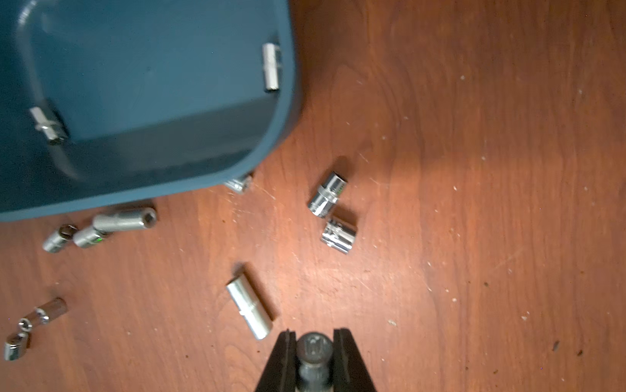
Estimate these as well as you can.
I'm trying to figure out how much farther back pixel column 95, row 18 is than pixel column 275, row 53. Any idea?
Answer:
37 millimeters
